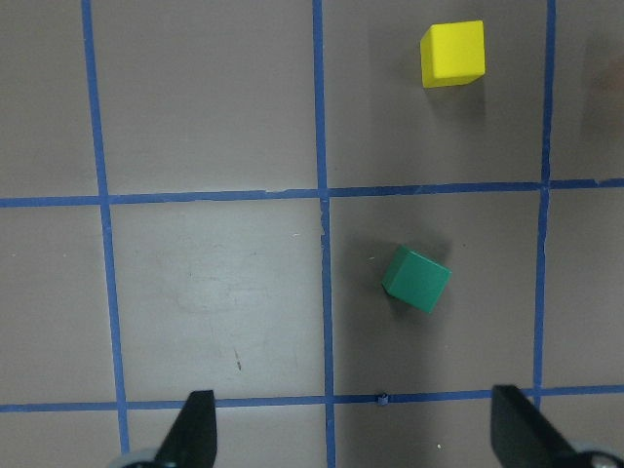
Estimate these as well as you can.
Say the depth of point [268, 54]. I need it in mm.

Around 473 millimetres

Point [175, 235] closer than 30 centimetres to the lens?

No

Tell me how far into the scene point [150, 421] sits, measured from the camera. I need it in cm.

Around 52.4 centimetres

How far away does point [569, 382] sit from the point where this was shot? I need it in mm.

Around 521 millimetres

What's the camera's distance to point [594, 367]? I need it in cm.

Around 51.9 centimetres

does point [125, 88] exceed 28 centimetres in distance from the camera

Yes

